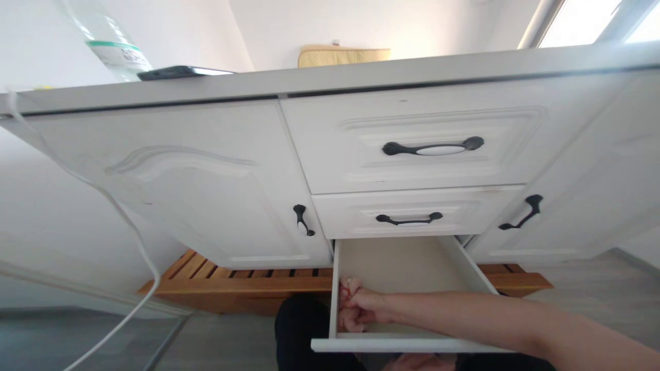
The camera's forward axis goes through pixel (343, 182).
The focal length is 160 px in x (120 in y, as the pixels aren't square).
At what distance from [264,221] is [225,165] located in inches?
7.86

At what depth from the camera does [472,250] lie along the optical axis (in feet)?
1.562

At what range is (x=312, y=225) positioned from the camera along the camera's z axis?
15.19 inches

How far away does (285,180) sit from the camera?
11.17 inches

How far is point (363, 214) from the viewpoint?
0.356 metres

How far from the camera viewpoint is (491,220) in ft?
1.208

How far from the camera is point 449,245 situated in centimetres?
49.4

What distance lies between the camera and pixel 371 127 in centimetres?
21.3

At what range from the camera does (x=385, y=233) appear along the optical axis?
42.3 centimetres

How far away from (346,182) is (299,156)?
0.320 ft

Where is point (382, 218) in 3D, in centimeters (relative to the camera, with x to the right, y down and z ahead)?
(8.3, 10.1, 34.2)

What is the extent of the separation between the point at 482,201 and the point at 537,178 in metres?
0.096

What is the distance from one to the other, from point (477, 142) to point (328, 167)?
219 mm

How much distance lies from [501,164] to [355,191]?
0.242 meters

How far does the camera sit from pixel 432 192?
0.978ft

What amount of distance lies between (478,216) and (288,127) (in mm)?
445

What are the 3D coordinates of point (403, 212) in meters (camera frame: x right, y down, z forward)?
(0.129, 0.086, 0.346)

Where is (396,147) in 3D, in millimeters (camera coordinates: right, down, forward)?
(72, -64, 219)
